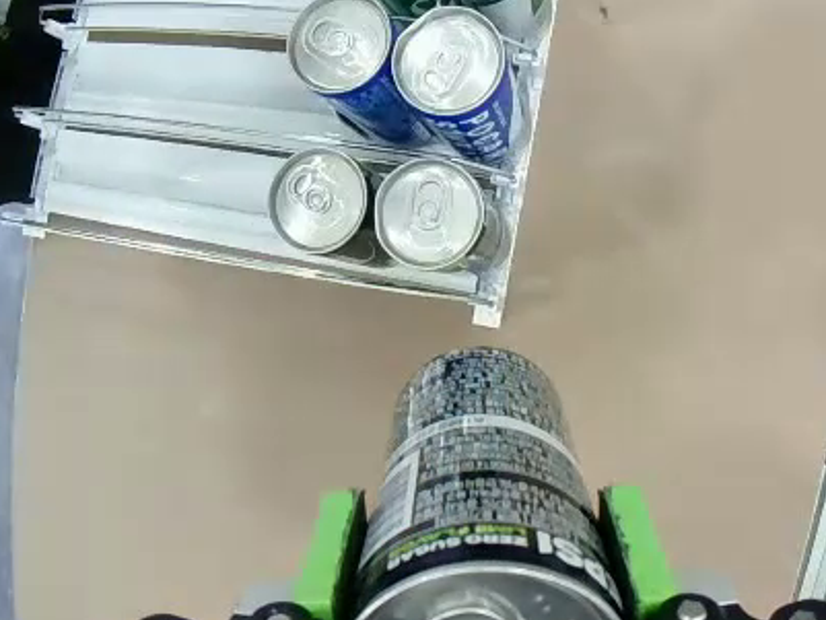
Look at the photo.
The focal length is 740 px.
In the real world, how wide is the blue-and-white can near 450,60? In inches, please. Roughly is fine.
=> Probably around 2 in.
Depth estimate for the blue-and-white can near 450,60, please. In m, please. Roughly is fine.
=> 0.32 m, roughly.
